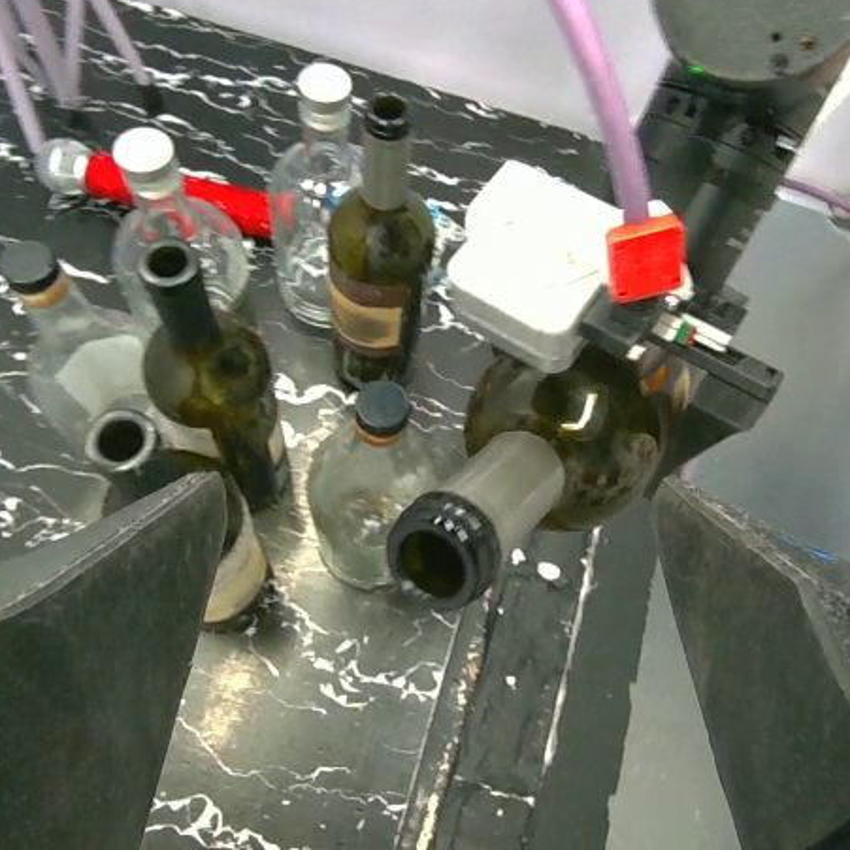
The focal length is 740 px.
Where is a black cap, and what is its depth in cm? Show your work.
Location: (29, 264)
Edge pixels: (13, 245), (45, 289)
Apparent size = sqrt((45 - 13)**2 + (289 - 245)**2) = 54 px
Physical size ~ 2.9 cm
Depth = focal length * physical size / apparent size = 740 * 2.9 / 54 = 39.7 cm
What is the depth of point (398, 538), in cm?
18.5
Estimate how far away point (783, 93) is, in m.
0.205
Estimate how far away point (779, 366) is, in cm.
71.3
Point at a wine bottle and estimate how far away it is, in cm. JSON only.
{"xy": [125, 449], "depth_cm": 31.5}
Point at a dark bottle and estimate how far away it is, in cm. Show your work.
Location: (208, 374)
Edge pixels: (163, 412), (258, 338)
Apparent size = sqrt((258 - 163)**2 + (412 - 338)**2) = 120 px
Physical size ~ 6.9 cm
Depth = focal length * physical size / apparent size = 740 * 6.9 / 120 = 42.5 cm
